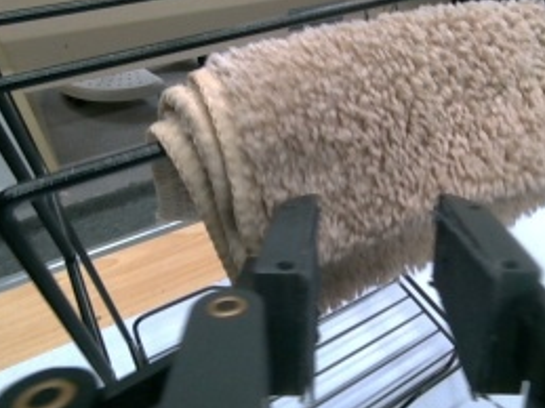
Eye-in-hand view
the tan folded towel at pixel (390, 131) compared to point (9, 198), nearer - Point (9, 198).
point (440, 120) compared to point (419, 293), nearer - Point (440, 120).
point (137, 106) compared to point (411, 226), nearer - Point (411, 226).
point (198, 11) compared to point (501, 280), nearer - Point (501, 280).
